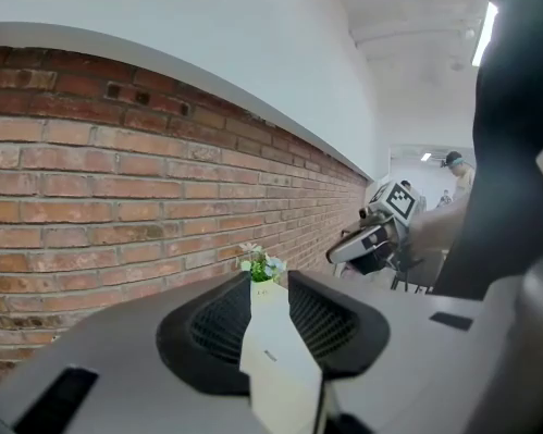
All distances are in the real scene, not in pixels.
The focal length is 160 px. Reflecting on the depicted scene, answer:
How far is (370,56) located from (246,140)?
8.461ft

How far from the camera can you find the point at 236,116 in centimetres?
50.5

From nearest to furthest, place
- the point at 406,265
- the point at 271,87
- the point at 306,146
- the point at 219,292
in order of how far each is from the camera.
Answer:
the point at 219,292
the point at 406,265
the point at 271,87
the point at 306,146

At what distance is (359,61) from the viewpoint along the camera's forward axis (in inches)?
47.36

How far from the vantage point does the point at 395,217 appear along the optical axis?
247mm

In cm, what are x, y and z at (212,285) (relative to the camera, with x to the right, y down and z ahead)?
(-3.2, 3.9, 8.6)

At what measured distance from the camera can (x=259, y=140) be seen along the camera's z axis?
61.4cm

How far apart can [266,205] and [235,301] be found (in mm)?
649

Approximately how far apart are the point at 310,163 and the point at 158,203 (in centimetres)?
86.1

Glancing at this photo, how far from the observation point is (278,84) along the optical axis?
43.0 cm

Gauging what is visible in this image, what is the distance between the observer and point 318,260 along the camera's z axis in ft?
4.619

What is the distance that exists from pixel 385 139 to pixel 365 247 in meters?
3.234

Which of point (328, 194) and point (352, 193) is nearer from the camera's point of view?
point (328, 194)

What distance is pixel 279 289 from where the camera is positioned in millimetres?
681

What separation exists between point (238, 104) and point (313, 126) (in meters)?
0.368

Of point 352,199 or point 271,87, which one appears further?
point 352,199

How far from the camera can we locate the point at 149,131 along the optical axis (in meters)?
0.320

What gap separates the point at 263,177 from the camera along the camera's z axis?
2.241 ft

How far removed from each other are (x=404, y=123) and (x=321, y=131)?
9.365 ft

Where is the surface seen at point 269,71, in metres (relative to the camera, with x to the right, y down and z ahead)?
(-0.003, -0.448, 0.390)

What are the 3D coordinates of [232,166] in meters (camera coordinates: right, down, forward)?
(-0.138, -0.175, 0.549)

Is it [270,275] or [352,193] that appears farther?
[352,193]

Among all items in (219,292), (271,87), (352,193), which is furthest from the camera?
(352,193)
